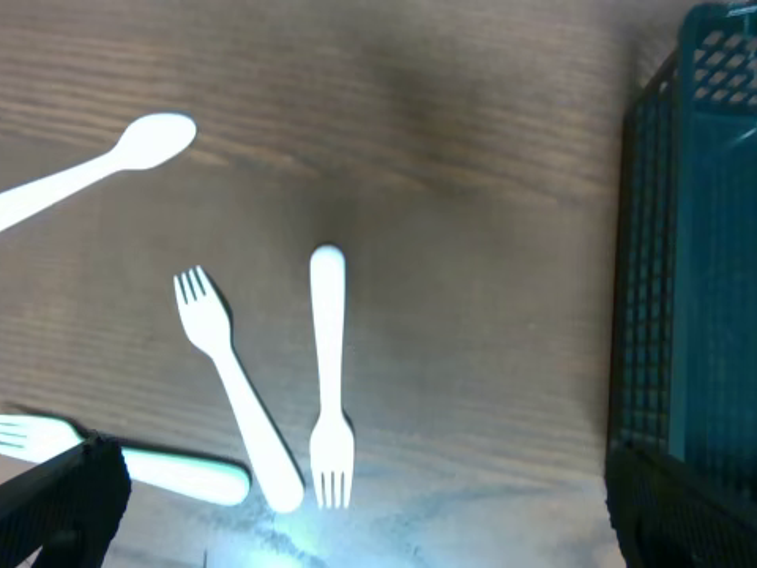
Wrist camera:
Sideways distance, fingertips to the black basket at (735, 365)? 24.1 centimeters right
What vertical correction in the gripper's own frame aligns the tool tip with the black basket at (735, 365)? 11.6 centimeters down
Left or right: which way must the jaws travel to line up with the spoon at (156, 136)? Left
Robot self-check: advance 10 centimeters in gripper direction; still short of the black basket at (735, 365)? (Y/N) Y
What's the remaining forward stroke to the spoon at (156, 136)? About 27.8 centimeters
